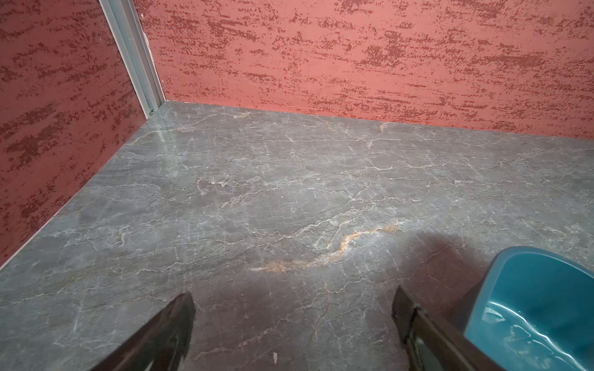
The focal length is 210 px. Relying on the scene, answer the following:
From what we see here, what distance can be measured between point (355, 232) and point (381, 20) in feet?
1.05

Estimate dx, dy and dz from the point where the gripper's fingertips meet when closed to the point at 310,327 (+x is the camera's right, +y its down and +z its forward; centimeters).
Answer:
(1.3, 5.8, 7.3)

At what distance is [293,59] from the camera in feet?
1.21

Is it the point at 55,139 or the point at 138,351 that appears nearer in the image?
the point at 138,351

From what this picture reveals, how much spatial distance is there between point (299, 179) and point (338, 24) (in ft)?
0.82

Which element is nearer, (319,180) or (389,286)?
(389,286)

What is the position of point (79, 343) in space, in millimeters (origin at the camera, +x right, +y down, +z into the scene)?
(-153, 106, 148)

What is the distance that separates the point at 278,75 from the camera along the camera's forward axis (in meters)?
0.39

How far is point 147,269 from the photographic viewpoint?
187mm

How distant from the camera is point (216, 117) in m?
0.37

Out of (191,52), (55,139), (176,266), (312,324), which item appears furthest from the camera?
(191,52)

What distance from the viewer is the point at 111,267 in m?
0.18

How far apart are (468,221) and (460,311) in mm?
124

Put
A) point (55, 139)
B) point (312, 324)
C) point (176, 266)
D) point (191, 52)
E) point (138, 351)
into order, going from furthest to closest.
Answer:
1. point (191, 52)
2. point (55, 139)
3. point (176, 266)
4. point (312, 324)
5. point (138, 351)

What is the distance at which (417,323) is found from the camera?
0.08 meters

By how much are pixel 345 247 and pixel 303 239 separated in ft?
0.14

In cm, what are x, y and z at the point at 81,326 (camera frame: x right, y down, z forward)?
(-15.8, 9.9, 15.4)

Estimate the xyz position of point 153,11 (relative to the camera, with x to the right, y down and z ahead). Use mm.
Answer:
(-226, -261, 335)

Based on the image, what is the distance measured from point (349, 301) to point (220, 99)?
40.3 cm

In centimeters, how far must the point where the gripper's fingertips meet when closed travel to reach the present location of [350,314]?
10.9

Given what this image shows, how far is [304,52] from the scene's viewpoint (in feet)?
1.19

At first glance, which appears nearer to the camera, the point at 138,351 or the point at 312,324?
the point at 138,351

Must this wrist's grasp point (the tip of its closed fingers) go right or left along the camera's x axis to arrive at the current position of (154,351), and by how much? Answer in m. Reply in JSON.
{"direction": "left", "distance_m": 0.047}

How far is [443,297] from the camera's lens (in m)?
0.19

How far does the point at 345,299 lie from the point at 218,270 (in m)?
0.12

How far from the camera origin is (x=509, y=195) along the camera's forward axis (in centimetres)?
30.5

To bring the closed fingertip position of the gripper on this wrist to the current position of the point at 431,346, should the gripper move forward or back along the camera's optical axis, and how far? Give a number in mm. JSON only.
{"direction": "back", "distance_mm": 24}
